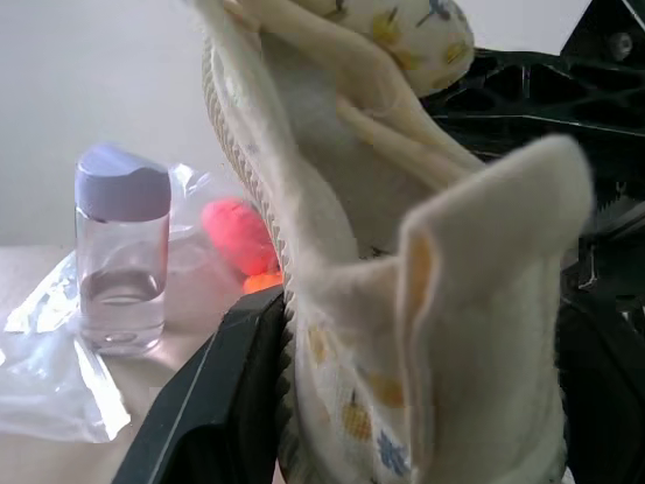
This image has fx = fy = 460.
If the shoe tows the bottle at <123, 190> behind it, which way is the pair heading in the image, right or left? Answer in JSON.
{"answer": "right"}

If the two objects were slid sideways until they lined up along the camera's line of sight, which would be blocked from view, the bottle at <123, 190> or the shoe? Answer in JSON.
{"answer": "the bottle"}

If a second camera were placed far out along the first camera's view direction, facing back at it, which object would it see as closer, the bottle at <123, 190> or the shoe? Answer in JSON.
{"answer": "the bottle"}

